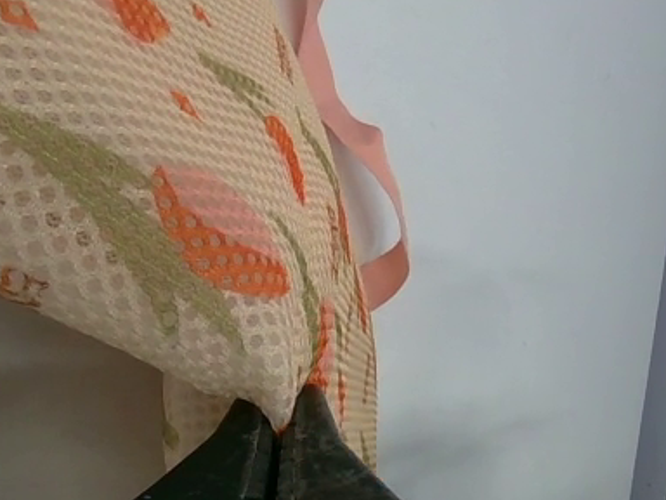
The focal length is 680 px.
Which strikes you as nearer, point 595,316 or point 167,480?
point 167,480

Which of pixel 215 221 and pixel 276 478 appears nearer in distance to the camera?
pixel 276 478

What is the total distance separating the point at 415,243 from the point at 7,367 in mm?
208

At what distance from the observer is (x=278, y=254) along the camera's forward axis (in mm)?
140

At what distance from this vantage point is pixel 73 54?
0.12 m

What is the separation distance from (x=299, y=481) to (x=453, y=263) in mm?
296

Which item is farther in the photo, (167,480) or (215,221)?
(215,221)

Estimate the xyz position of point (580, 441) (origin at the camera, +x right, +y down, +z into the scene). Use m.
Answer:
(0.199, 0.154, 0.537)

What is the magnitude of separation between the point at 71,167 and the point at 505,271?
343 mm

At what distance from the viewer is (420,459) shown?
0.36 metres

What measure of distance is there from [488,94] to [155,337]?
312mm

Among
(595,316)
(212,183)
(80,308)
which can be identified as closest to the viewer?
(80,308)

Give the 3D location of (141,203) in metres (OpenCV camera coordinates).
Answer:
(-0.033, -0.008, 0.117)

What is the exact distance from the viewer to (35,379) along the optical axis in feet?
0.65

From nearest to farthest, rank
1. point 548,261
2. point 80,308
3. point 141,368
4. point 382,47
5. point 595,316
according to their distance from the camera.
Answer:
point 80,308 → point 141,368 → point 382,47 → point 548,261 → point 595,316

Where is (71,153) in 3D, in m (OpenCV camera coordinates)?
(-0.043, -0.016, 0.111)

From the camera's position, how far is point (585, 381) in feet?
1.74

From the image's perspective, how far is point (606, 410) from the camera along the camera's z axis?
0.58 metres

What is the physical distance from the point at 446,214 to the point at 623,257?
280 mm

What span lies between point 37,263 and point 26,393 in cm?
10.9

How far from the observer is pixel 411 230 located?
341mm

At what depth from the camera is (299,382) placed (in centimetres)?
12.9

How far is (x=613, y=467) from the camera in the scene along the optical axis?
1.991 feet
